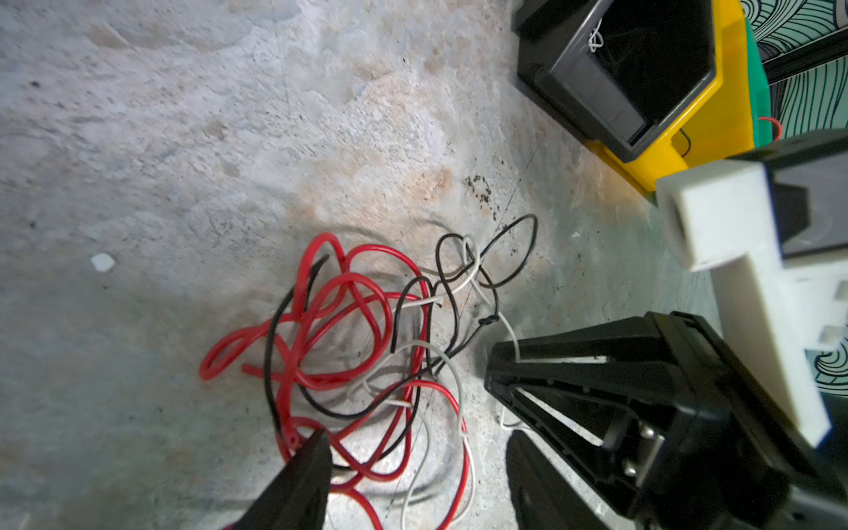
| TCP lateral offset to the yellow plastic bin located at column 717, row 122 | Right by 292 millimetres. |
| forward distance from the gripper tips along the gripper's pointing direction to the yellow plastic bin | 251 millimetres. |
| Camera frame vertical offset sign from the gripper's centerline for the yellow plastic bin | Up. |
